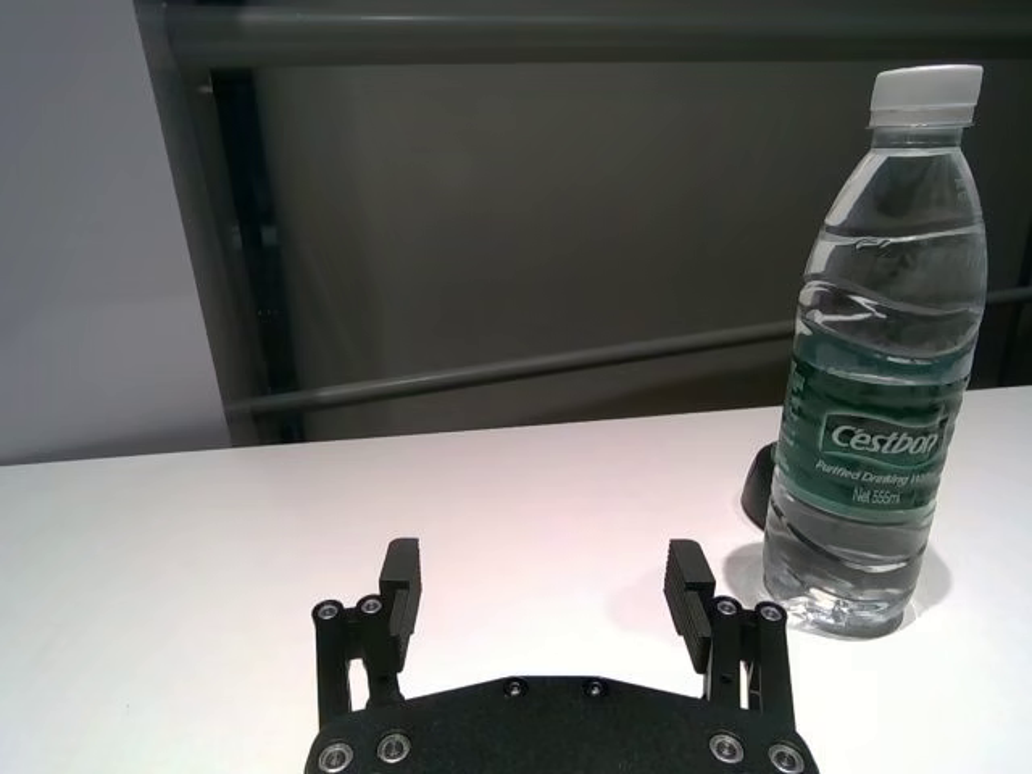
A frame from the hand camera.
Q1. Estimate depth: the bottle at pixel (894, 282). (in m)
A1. ~0.218 m

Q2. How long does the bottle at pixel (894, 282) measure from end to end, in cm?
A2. ~22.0 cm

